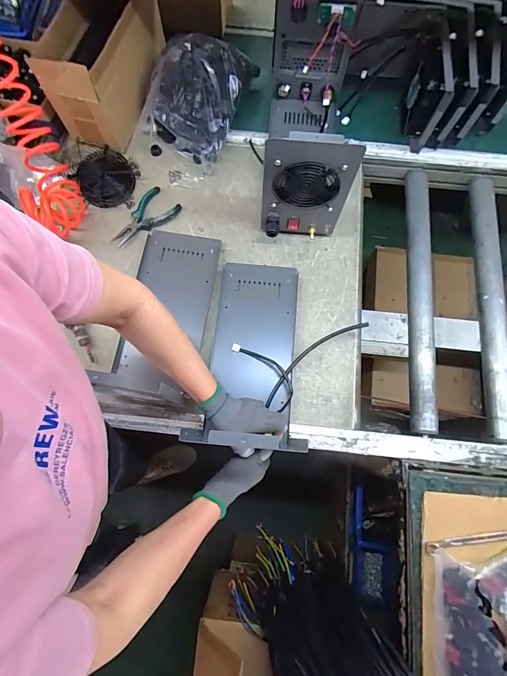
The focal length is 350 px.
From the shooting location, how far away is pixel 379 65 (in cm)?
83.0

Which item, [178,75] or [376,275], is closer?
[178,75]

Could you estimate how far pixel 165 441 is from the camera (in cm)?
137.1

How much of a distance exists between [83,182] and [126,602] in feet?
2.53

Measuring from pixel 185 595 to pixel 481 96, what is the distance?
1.50 meters

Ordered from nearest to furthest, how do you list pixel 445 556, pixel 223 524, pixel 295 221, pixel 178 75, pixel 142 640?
pixel 445 556
pixel 295 221
pixel 178 75
pixel 142 640
pixel 223 524

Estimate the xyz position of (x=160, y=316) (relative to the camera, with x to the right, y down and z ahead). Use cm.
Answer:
(-12.8, -3.0, 48.1)

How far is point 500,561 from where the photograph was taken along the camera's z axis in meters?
0.56

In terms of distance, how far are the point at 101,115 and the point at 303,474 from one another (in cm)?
125.7

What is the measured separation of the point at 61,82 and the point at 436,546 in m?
1.08

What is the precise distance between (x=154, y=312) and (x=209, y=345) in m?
0.23

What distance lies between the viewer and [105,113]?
76.4 centimetres

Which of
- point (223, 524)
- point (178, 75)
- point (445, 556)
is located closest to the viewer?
point (445, 556)

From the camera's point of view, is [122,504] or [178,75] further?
[122,504]

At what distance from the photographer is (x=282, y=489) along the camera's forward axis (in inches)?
52.43

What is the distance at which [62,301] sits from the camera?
0.34 meters

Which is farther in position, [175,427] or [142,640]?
[142,640]

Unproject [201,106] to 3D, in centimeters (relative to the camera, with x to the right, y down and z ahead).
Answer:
(-11.7, -52.3, 78.5)

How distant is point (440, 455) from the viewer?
0.64 m

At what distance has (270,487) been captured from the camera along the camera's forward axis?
1.34 metres

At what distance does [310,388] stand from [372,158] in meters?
0.57

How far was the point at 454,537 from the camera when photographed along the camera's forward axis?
578 millimetres

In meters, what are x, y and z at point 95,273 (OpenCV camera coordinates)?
(-0.173, -0.070, 0.380)
